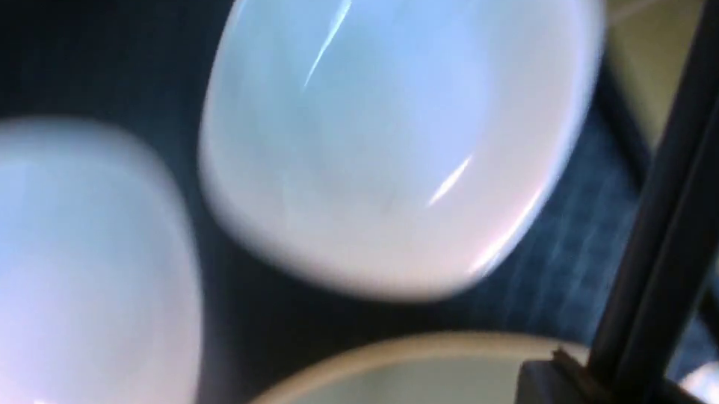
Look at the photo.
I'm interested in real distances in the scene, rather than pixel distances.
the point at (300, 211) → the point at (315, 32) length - 6.9 centimetres.
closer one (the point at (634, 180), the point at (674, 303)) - The point at (674, 303).
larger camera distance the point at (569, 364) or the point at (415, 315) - The point at (415, 315).
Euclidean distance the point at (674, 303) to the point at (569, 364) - 2.4 centimetres.
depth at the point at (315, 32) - 26.3 centimetres.
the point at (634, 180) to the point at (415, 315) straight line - 9.3 centimetres.
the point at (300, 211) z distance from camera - 25.9 centimetres.
